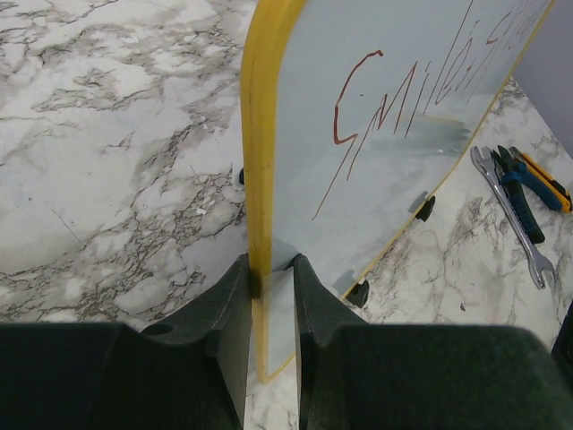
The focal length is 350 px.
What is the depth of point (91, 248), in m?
0.262
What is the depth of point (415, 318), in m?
0.375
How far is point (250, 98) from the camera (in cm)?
7.4
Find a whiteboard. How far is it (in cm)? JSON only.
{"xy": [389, 85], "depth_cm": 11.6}
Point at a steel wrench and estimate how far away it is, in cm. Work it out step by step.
Pixel: (484, 163)
Opposite edges: (479, 149), (543, 273)
Apparent size = √((543 - 479)² + (273 - 149)²) = 140 px
Physical size ≈ 20.0 cm
Depth = focal length · physical size / apparent size = 350 · 20.0 / 140 = 50.0 cm
